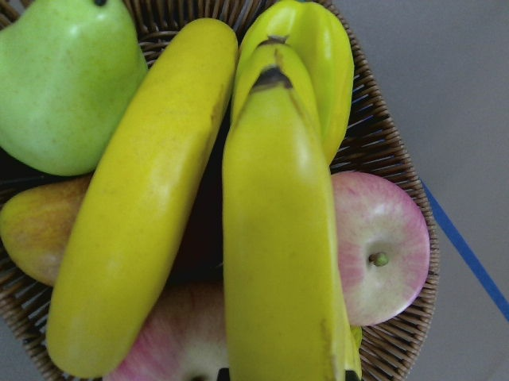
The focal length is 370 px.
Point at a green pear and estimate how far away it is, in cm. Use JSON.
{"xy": [73, 65], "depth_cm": 13.7}
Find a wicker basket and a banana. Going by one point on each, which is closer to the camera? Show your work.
Wicker basket: at (371, 148), depth ≈ 23.5 cm
Banana: at (126, 234), depth ≈ 12.5 cm
Depths: 12.5 < 23.5
Closer to the camera: banana
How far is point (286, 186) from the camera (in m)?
0.10
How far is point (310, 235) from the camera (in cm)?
10.5
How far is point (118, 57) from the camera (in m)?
0.14
